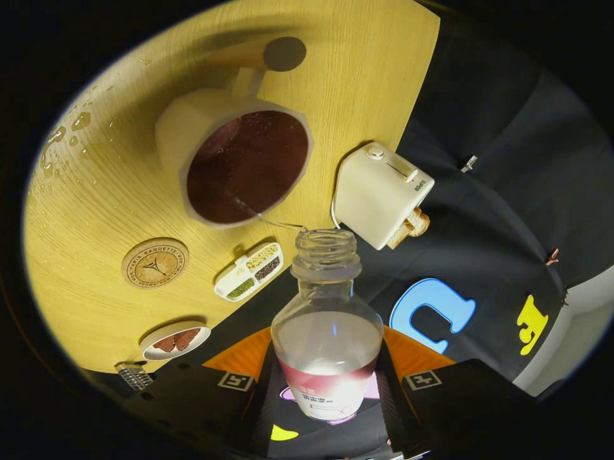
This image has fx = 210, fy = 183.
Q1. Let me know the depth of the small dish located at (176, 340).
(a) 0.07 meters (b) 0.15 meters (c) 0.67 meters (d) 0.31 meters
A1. (d) 0.31 meters

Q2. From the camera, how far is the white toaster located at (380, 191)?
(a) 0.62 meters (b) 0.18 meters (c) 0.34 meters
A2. (c) 0.34 meters

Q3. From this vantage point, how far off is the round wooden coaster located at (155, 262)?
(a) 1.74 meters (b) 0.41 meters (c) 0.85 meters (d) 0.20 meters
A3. (d) 0.20 meters

